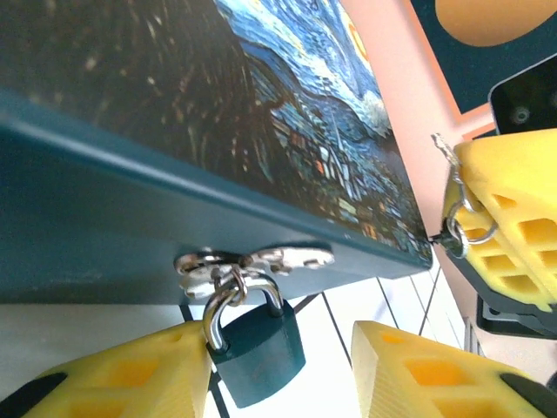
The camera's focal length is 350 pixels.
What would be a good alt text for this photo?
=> Gripper near a padlocked box with a swirling painted design
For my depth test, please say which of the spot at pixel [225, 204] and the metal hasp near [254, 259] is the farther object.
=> the metal hasp near [254, 259]
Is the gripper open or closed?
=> It's open.
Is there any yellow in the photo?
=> Yes, there is.
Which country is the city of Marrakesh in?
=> Marrakesh is in Morocco.
